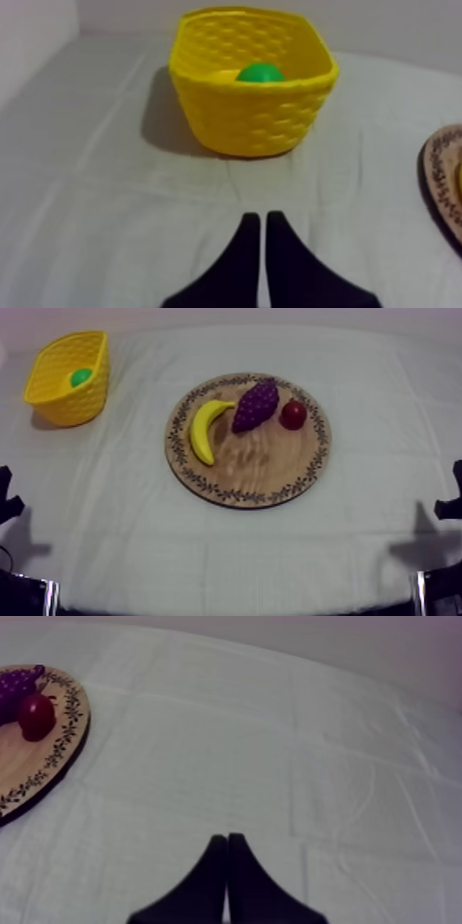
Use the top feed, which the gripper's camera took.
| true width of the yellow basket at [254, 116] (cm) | 17.6 |
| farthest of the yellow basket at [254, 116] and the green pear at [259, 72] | green pear |
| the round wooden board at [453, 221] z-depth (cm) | 34.9 |
